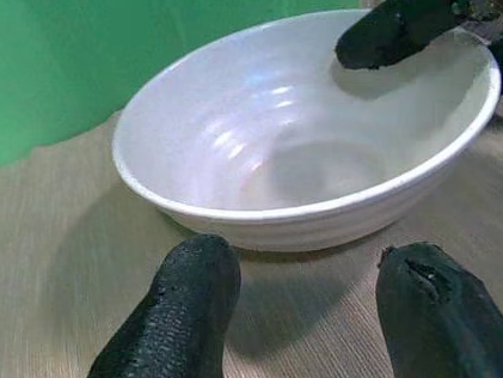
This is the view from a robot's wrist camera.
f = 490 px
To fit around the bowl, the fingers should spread 15.0 cm.
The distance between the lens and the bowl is 27.6 cm.
